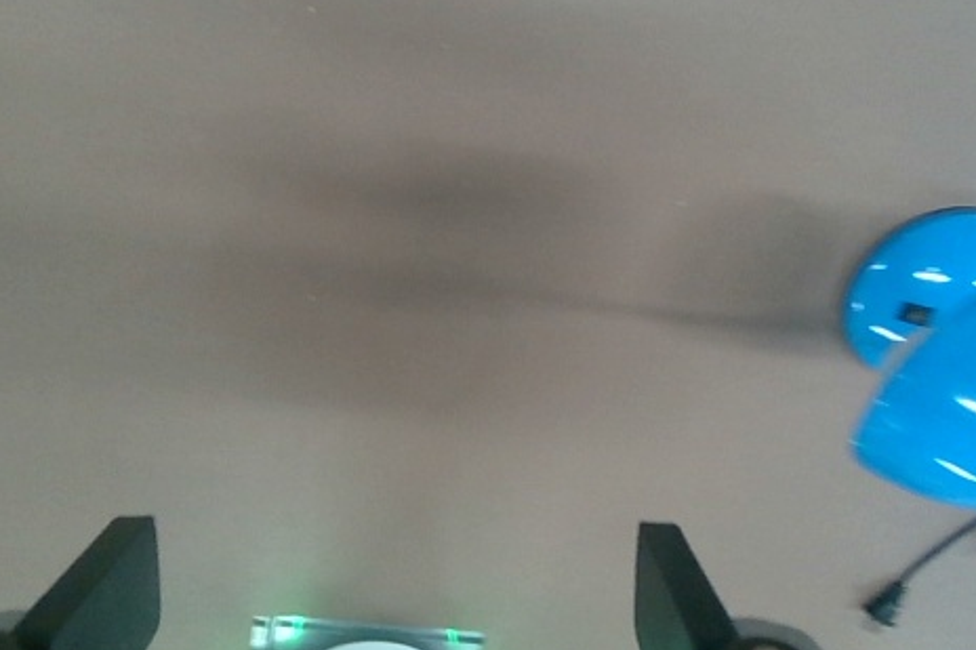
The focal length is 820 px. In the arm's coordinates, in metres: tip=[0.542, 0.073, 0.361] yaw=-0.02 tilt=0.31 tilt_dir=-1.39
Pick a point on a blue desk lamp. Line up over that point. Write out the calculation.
Blue desk lamp: at (970, 367)
Going straight down, the gripper lands at: (396, 98)
Gap right in the image ≈ 0.230 m
Gap up in the image ≈ -0.062 m
Image right, in the arm's axes = (cos(yaw), sin(yaw)) = (cos(-0.02), sin(-0.02)) = (1.000, -0.020)
Image up, in the arm's axes = (-sin(yaw), cos(yaw)) = (0.020, 1.000)
Move = gap right · image right + gap up · image up = 0.230 · (1.000, -0.020) + (-0.062) · (0.020, 1.000) = (0.229, -0.067) m
Target = tip + move = (0.542, 0.073) + (0.229, -0.067) = (0.771, 0.006) m
Distance to move = √(0.229² + (-0.067)²) = 0.239 m
Lined up before moving (within 0.02 m)? 0.239 ≥ 0.02, so no
